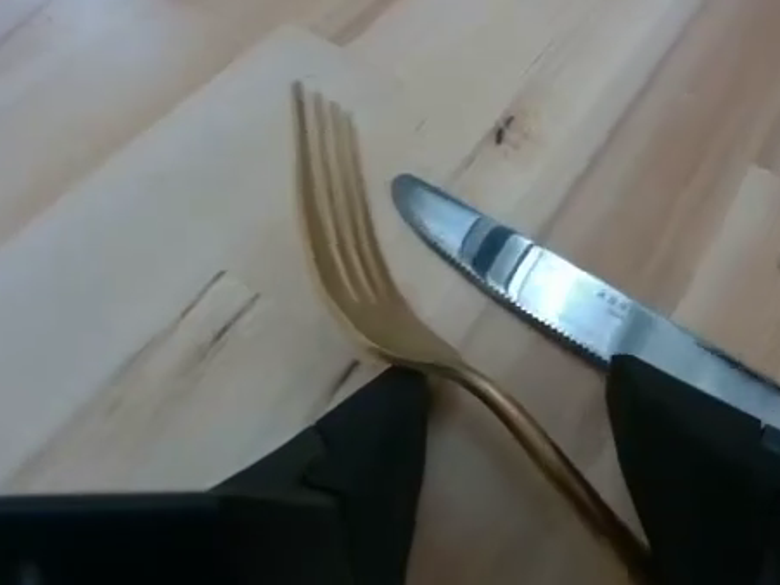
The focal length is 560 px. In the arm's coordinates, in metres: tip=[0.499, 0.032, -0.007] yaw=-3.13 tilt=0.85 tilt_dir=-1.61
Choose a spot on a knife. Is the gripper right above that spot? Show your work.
Knife: at (575, 305)
Spot straight below the gripper: (518, 382)
Error right in the image ≈ 0.009 m
Error up in the image ≈ 0.010 m
Image right, in the arm's axes = (cos(yaw), sin(yaw)) = (cos(-3.13), sin(-3.13)) = (-1.000, -0.012)
Image up, in the arm's axes = (-sin(yaw), cos(yaw)) = (0.012, -1.000)
Move = error right · image right + error up · image up = 0.009 · (-1.000, -0.012) + 0.010 · (0.012, -1.000) = (-0.009, -0.010) m
Goal = tip + move = (0.499, 0.032) + (-0.009, -0.010) = (0.490, 0.022) m
Length of the move = √((-0.009)² + (-0.010)²) = 0.013 m
Lined up (within 0.02 m)? 0.013 < 0.02, so yes
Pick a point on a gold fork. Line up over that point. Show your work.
Gold fork: at (362, 296)
Spot straight below the gripper: (518, 382)
Error right in the image ≈ -0.030 m
Error up in the image ≈ 0.012 m
Image right, in the arm's axes = (cos(yaw), sin(yaw)) = (cos(-3.13), sin(-3.13)) = (-1.000, -0.012)
Image up, in the arm's axes = (-sin(yaw), cos(yaw)) = (0.012, -1.000)
Move = error right · image right + error up · image up = -0.030 · (-1.000, -0.012) + 0.012 · (0.012, -1.000) = (0.030, -0.012) m
Goal = tip + move = (0.499, 0.032) + (0.030, -0.012) = (0.529, 0.020) m
Length of the move = √(0.030² + (-0.012)²) = 0.032 m
Lined up already (within 0.02 m)? 0.032 ≥ 0.02, so no
